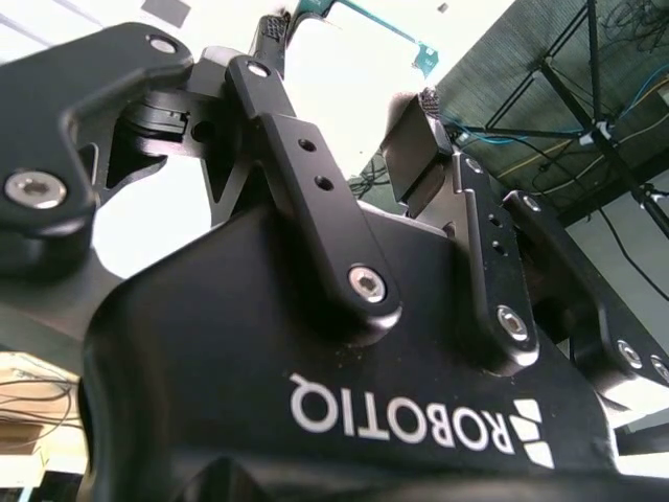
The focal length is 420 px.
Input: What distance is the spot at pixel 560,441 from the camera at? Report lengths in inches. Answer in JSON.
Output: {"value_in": 3.1}
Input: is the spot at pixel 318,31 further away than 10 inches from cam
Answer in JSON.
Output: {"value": false}
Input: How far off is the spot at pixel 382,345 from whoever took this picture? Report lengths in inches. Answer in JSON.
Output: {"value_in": 3.0}
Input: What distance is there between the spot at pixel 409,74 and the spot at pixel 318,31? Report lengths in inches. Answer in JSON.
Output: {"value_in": 1.4}
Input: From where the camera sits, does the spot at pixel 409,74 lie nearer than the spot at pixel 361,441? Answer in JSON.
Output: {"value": false}
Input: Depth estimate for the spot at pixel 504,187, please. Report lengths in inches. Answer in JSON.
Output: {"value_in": 60.9}
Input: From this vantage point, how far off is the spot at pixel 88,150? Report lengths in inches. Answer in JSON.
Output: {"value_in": 3.3}
